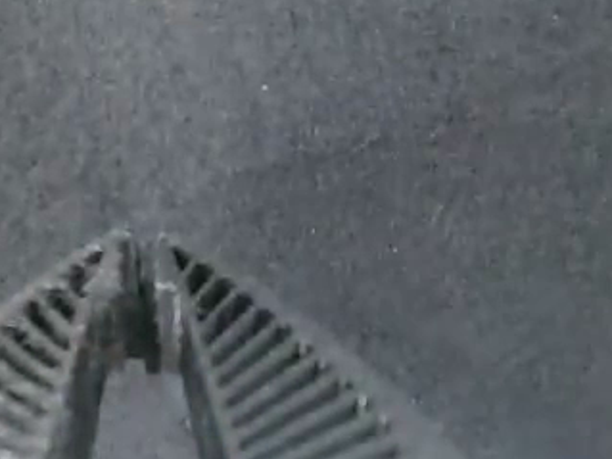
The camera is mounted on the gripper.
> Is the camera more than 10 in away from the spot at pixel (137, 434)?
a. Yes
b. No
b. No
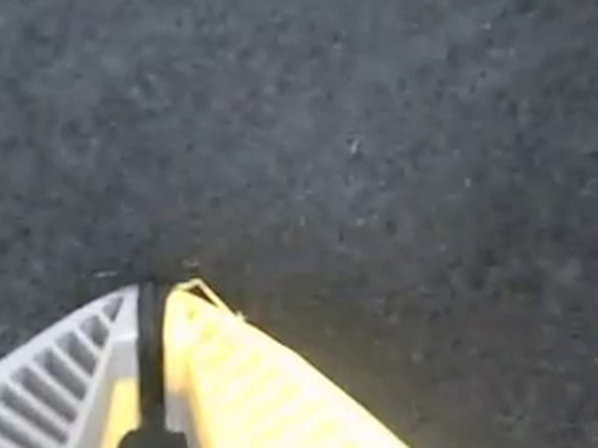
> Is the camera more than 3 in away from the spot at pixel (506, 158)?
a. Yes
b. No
a. Yes
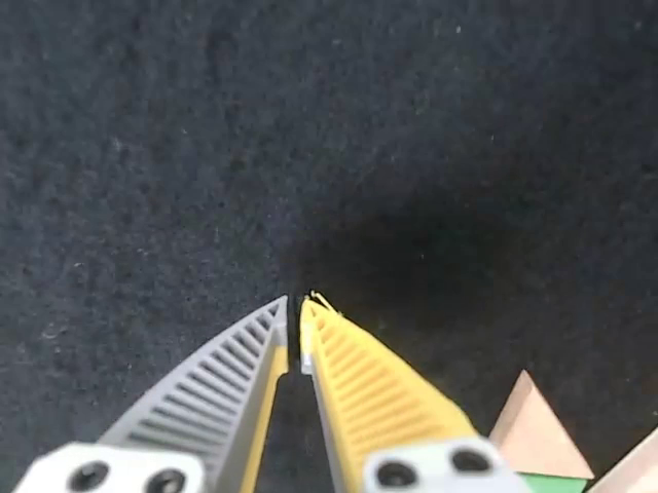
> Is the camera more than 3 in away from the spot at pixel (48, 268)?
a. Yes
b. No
a. Yes
